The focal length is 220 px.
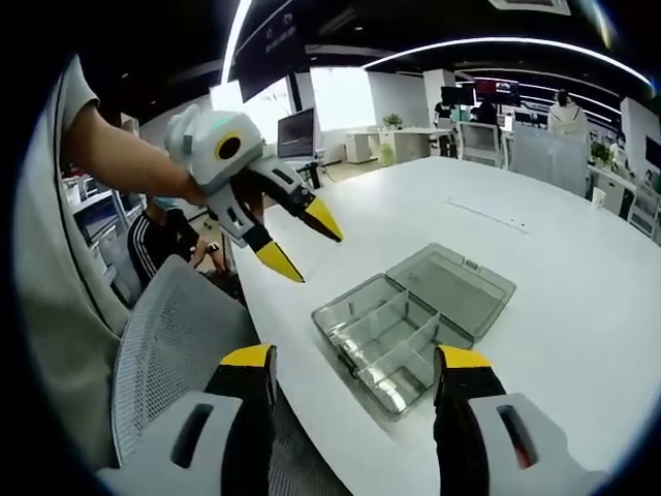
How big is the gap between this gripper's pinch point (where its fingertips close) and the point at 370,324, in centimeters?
12.4

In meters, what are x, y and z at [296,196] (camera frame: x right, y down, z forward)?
(-0.048, -0.053, 0.205)

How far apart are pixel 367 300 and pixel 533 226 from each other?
477mm

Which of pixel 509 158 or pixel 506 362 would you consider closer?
pixel 506 362

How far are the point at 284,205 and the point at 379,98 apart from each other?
5702 mm

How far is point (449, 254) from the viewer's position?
1.071 ft

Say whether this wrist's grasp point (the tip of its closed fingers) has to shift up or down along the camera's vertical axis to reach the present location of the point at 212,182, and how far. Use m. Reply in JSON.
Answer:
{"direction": "up", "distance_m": 0.119}

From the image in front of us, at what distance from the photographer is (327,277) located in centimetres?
39.1

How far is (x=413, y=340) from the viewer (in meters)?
0.211

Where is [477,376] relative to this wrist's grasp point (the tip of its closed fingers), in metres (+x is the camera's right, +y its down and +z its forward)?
(0.043, -0.003, -0.060)

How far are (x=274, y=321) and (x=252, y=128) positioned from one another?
0.274m

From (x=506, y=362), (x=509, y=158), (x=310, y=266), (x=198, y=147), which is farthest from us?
(x=509, y=158)

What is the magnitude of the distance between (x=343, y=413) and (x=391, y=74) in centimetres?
631.4

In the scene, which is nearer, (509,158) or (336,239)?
(336,239)

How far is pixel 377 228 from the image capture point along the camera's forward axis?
20.16 inches

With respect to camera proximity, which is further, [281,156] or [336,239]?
[281,156]

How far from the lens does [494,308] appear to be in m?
0.232

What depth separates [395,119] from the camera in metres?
3.733

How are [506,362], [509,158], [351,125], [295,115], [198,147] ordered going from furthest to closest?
[351,125], [509,158], [295,115], [506,362], [198,147]

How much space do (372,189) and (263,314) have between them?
588 millimetres

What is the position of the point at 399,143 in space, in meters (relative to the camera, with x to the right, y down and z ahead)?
(0.960, -1.968, 3.544)

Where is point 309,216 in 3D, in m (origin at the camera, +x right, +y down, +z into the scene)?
(-0.036, -0.034, 0.208)

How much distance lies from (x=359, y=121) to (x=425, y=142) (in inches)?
68.48

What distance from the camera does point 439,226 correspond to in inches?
18.65

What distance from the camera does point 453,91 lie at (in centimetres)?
277.1

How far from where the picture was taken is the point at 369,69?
12.918 ft

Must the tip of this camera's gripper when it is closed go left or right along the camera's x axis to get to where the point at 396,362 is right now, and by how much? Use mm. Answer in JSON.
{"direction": "right", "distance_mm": 43}
